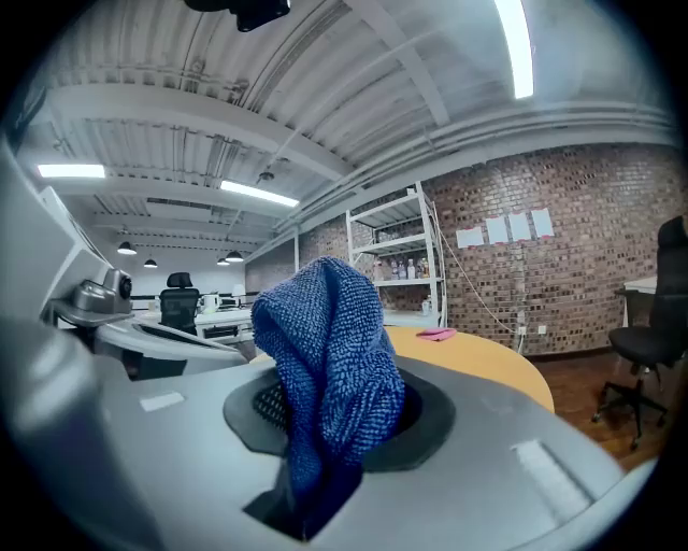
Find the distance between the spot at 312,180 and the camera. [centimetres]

Approximately 274.7 centimetres.

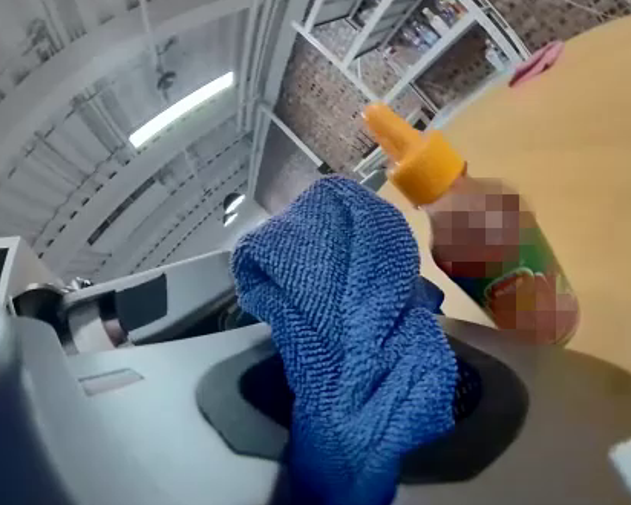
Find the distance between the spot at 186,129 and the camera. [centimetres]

Approximately 279.7 centimetres.

